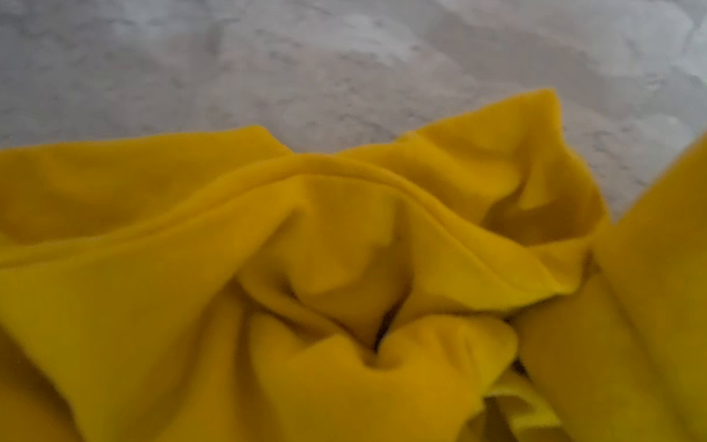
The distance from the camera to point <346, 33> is 10.1 centimeters.
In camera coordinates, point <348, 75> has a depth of 10.2 centimeters.
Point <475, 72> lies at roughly 10.1 centimeters from the camera.
